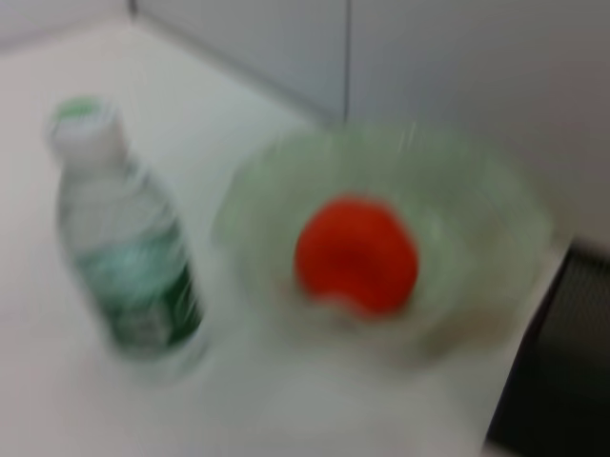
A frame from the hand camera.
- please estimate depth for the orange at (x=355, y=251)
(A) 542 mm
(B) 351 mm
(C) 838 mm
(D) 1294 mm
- (B)
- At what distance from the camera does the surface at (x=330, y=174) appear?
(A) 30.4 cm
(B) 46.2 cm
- (B)
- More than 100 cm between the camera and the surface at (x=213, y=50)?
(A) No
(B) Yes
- (A)
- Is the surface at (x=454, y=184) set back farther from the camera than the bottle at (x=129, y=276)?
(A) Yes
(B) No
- (A)
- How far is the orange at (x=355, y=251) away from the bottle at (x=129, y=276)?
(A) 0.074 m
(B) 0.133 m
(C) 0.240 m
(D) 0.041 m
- (B)
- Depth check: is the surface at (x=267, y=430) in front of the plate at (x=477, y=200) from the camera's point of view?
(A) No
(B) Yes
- (B)
